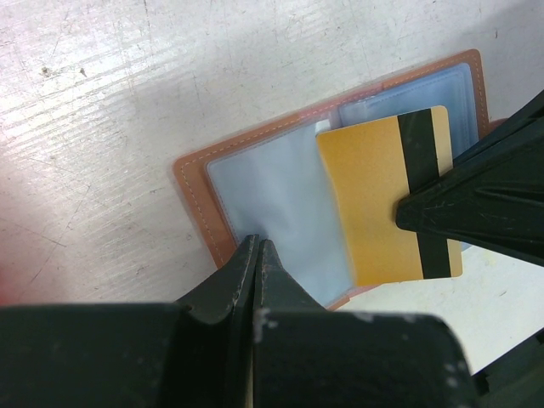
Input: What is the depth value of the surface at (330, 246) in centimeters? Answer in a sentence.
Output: The surface at (330, 246) is at a depth of 16.7 centimeters.
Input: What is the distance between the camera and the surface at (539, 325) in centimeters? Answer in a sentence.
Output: The range from the camera to the surface at (539, 325) is 25.2 centimeters.
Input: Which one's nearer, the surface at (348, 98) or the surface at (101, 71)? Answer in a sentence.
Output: Of the surface at (348, 98) and the surface at (101, 71), the lower depth value goes to the surface at (101, 71).
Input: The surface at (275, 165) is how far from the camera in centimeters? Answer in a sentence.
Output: The distance between the camera and the surface at (275, 165) comes out to 15.0 centimeters.
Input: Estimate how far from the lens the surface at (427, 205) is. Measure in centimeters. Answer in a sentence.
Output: From where the picture was taken, the surface at (427, 205) is about 14.2 centimeters away.
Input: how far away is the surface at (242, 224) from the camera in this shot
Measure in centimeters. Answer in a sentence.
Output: The picture puts the surface at (242, 224) at a depth of 15.2 centimeters.
